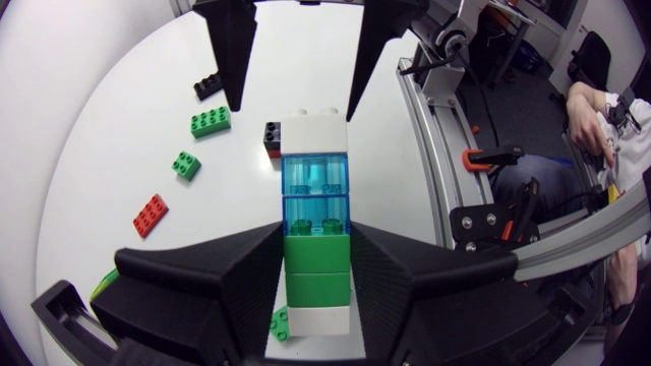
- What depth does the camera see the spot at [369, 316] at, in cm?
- 6 cm
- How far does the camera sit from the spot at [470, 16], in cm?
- 18 cm
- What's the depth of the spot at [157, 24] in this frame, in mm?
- 739 mm
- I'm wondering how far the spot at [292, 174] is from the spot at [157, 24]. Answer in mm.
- 1164 mm
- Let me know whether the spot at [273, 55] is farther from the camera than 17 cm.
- yes
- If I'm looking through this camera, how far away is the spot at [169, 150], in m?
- 0.32 m
